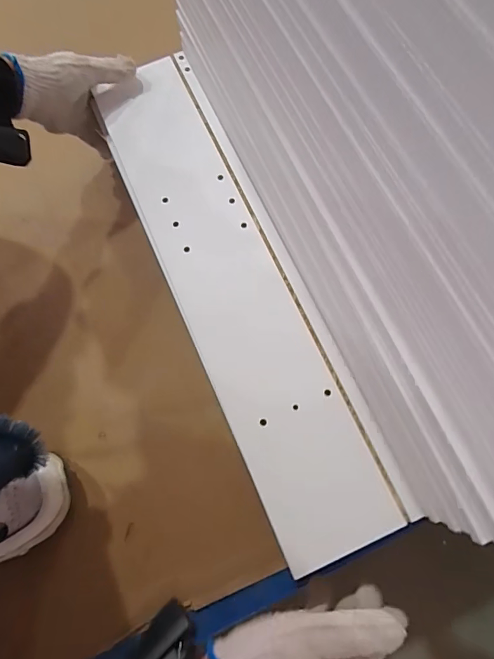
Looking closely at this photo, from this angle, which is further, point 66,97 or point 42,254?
point 42,254

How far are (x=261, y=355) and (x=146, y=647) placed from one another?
0.251 metres

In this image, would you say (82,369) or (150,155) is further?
(82,369)

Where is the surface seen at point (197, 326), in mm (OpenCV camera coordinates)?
(-49, -3, 403)

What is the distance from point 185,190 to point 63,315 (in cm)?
22.2

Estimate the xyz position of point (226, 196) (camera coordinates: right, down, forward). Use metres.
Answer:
(-0.021, -0.141, 0.432)

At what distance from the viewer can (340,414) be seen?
1.196 feet

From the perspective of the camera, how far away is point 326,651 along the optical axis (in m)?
0.288

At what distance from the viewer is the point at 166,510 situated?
1.439 feet

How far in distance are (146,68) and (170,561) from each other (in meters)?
0.548

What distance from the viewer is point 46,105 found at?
434 mm

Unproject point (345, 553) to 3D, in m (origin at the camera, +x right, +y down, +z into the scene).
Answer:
(0.082, 0.185, 0.339)

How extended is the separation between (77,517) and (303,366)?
11.85 inches

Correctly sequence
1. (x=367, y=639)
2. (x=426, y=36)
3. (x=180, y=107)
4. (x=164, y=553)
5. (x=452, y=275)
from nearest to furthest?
1. (x=426, y=36)
2. (x=452, y=275)
3. (x=367, y=639)
4. (x=164, y=553)
5. (x=180, y=107)

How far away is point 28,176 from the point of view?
561mm

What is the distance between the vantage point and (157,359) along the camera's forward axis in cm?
49.3

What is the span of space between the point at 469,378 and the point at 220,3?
333 millimetres

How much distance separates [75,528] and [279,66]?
47.5cm

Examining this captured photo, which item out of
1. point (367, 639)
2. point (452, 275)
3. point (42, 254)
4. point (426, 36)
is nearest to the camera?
point (426, 36)

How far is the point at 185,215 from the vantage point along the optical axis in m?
0.427

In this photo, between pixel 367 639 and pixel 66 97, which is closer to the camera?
pixel 367 639

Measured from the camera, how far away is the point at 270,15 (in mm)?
242

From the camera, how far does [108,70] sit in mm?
444
